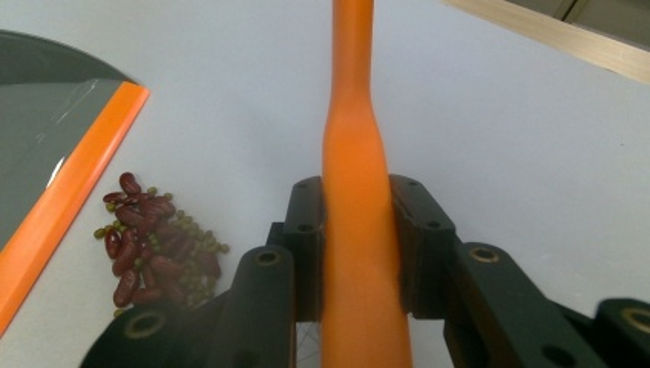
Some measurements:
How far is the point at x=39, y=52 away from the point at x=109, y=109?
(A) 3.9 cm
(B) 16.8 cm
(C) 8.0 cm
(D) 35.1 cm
C
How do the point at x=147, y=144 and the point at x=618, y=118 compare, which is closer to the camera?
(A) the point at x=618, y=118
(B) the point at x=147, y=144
B
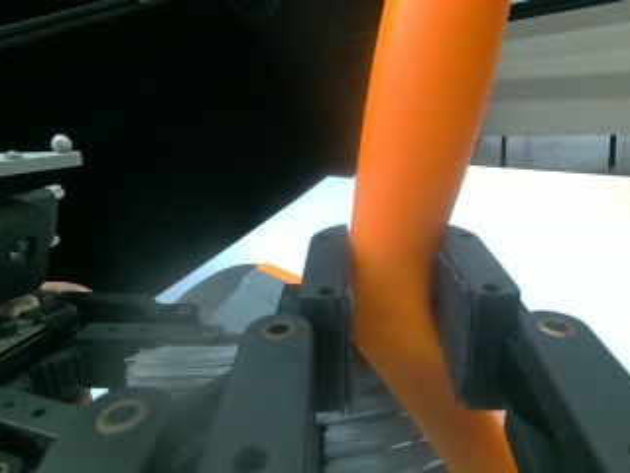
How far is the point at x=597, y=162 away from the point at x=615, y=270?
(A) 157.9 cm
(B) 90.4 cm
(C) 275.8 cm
A
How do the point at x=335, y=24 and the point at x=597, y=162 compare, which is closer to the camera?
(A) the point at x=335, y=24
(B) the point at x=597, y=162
A
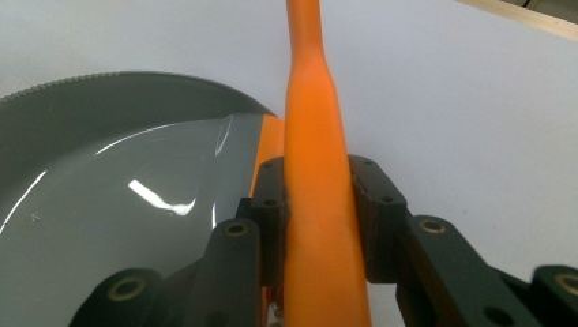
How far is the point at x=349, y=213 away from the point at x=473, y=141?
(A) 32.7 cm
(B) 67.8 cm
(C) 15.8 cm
C
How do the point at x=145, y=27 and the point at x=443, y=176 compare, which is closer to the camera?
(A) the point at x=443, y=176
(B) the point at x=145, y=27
A
